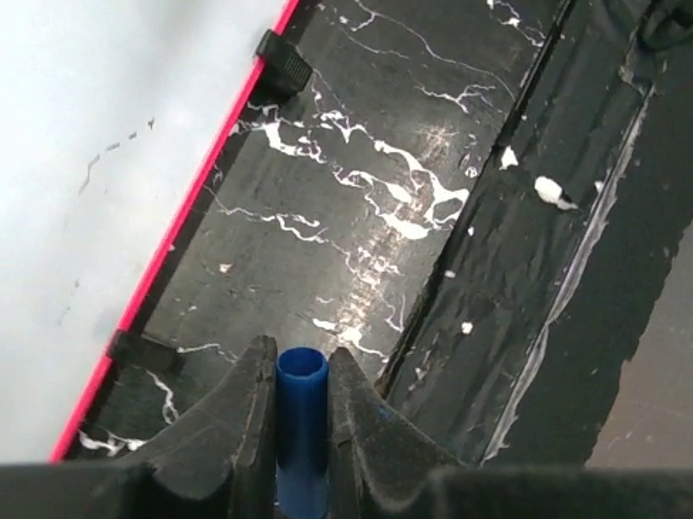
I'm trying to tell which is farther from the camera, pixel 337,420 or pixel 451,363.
Pixel 451,363
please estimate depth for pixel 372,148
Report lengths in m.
About 0.329 meters
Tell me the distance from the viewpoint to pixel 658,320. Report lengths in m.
About 0.357 meters
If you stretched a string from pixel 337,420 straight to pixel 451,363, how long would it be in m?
About 0.243 meters
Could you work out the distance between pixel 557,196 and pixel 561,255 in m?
About 0.033 meters
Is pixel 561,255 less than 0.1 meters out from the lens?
No
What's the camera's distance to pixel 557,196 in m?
About 0.351 meters
